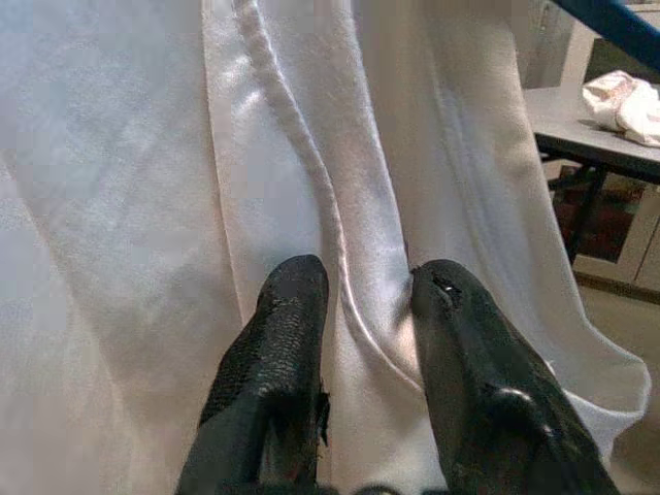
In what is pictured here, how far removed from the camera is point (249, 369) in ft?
0.201

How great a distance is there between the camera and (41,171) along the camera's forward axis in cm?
9.6

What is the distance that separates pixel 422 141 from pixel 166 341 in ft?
0.282

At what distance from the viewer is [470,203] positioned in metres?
0.107

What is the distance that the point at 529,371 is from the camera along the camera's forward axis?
0.063 m

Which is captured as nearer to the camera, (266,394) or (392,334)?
(266,394)

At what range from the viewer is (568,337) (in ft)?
0.361

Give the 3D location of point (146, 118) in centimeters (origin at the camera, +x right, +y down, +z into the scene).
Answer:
(-4.3, -3.0, 9.6)

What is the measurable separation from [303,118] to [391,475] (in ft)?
0.280

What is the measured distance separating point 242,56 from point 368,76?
29mm

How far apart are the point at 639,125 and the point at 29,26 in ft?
2.058

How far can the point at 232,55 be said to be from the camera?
91 mm

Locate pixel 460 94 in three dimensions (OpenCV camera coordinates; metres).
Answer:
(0.029, -0.036, 0.098)

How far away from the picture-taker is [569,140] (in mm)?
536

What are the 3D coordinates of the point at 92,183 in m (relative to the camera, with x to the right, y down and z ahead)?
(-0.057, -0.016, 0.098)

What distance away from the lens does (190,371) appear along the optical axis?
0.386ft

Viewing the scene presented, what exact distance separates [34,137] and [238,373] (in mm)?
76

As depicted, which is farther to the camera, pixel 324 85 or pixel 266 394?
pixel 324 85

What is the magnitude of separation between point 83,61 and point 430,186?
8.5cm

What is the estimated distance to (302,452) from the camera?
0.063 metres

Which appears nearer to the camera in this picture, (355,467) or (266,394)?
(266,394)
